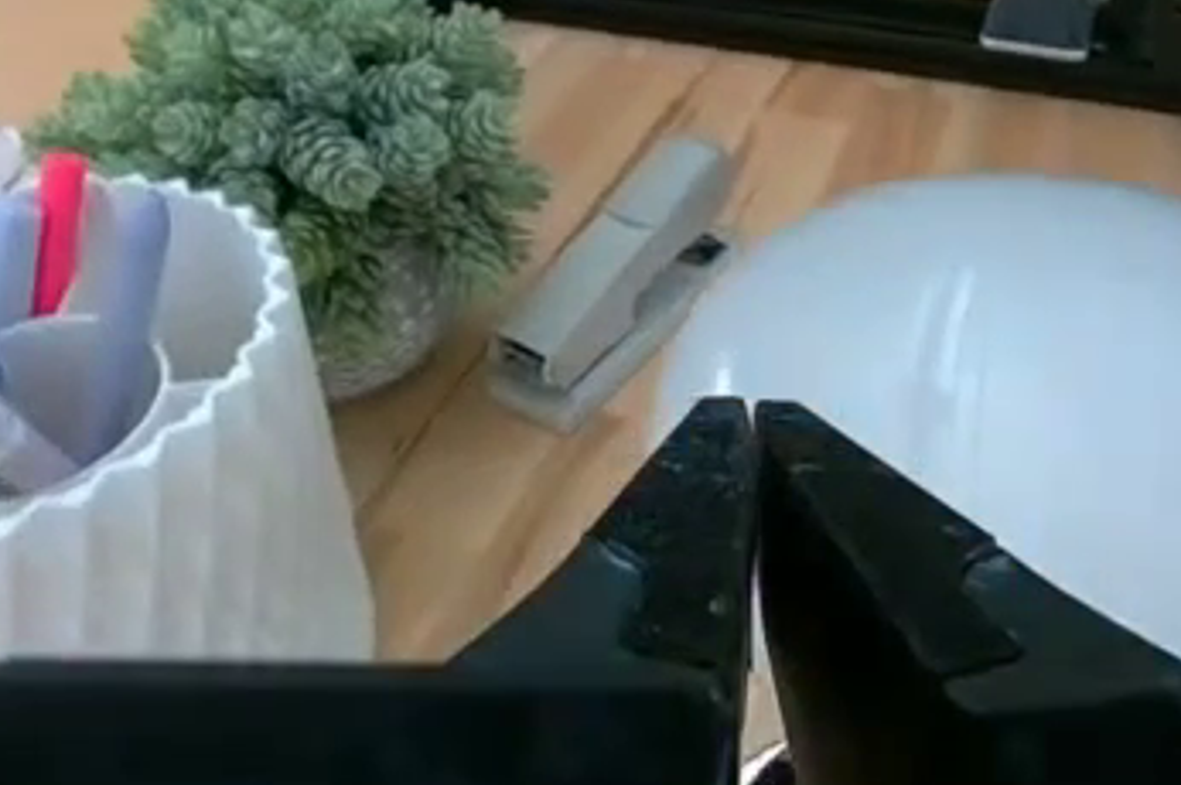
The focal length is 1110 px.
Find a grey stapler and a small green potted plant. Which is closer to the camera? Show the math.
Grey stapler: pixel (612, 298), depth ≈ 36.6 cm
Small green potted plant: pixel (315, 93), depth ≈ 29.2 cm
Comparison: 29.2 < 36.6
Closer: small green potted plant
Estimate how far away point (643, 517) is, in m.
0.078
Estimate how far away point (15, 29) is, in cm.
64.2
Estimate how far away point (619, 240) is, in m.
0.376
